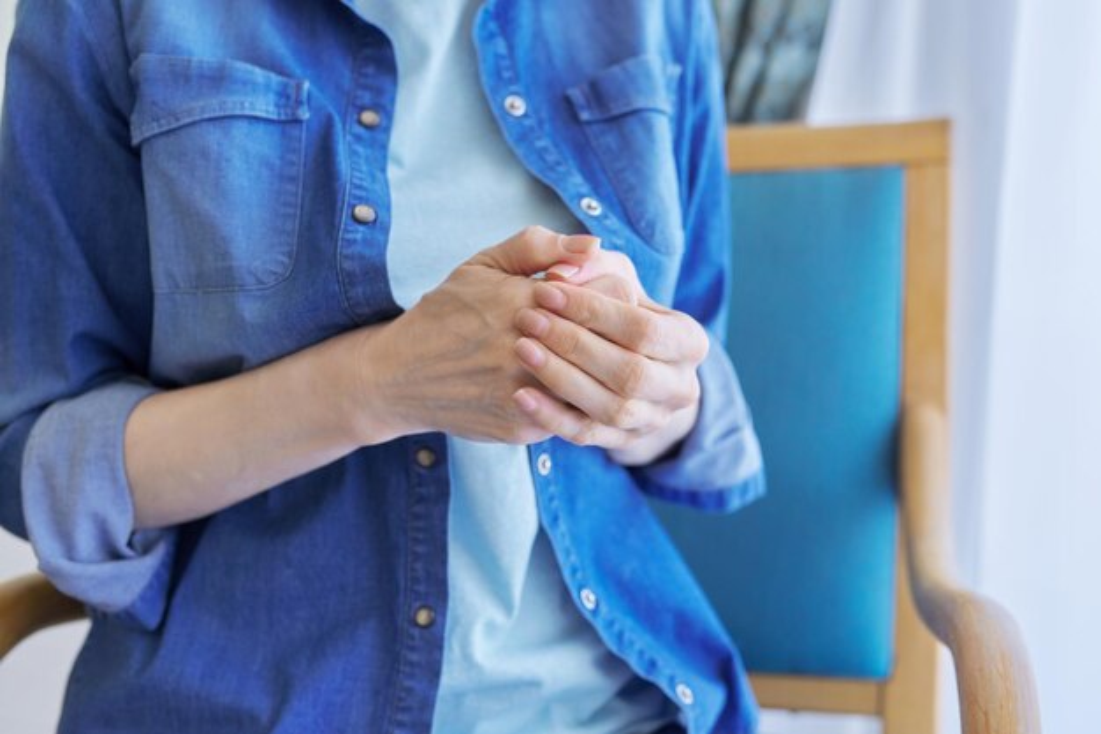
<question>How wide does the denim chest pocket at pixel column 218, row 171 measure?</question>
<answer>95 mm</answer>
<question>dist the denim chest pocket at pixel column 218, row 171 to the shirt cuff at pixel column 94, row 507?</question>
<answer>210 mm</answer>
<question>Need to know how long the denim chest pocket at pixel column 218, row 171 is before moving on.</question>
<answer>135 mm</answer>
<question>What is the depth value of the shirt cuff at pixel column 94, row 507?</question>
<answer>1074 mm</answer>
